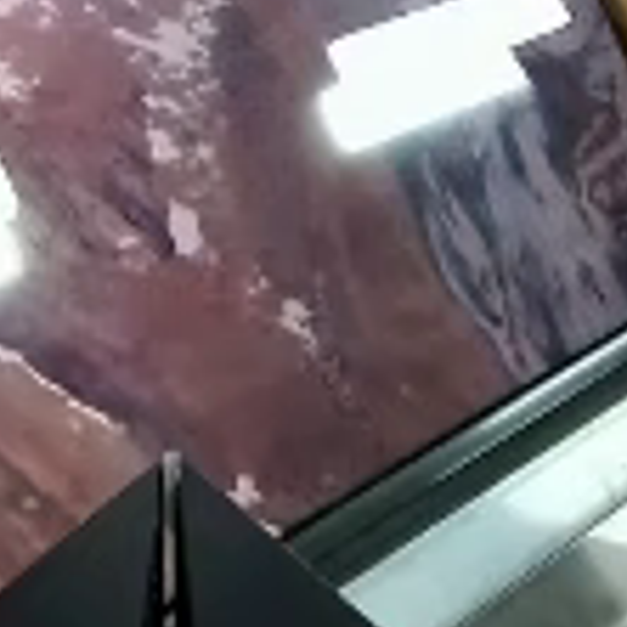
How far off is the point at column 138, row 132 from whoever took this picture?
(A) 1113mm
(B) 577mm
(B)
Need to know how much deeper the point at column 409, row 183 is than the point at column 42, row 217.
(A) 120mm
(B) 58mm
(A)
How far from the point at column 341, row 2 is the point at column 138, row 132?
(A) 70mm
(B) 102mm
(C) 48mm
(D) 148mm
(D)
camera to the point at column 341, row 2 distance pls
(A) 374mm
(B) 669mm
(B)
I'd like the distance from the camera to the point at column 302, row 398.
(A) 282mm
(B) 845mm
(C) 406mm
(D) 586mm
(D)
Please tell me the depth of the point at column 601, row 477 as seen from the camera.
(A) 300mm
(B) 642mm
(B)
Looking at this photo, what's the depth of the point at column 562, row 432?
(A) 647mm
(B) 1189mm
(A)
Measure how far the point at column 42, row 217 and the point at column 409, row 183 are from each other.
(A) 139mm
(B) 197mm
(B)
